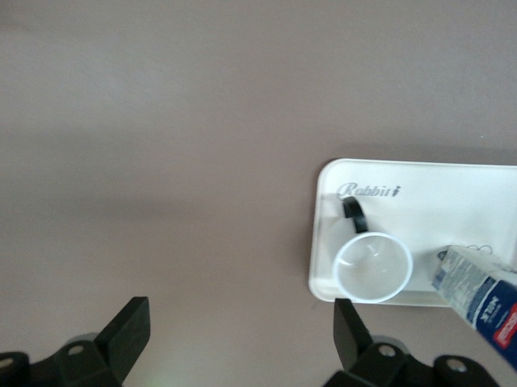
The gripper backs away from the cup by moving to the left.
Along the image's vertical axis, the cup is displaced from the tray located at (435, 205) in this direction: down.
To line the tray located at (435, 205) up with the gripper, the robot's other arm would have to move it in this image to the left.
